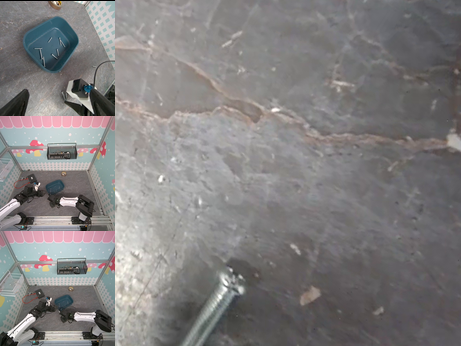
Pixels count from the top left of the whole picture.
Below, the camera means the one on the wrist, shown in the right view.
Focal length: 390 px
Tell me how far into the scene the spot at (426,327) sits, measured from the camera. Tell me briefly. Its depth is about 4.7 inches.
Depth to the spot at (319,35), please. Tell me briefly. Roughly 4.3 inches.
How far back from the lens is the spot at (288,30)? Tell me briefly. Somewhere near 4.3 inches.
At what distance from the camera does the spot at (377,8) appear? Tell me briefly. It's roughly 4.4 inches from the lens.
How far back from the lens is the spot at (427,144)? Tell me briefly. That's 4.5 inches.
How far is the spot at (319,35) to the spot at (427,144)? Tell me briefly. My estimate is 1.6 inches.
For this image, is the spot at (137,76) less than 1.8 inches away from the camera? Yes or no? No.
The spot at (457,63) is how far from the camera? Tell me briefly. Roughly 4.5 inches from the viewpoint.
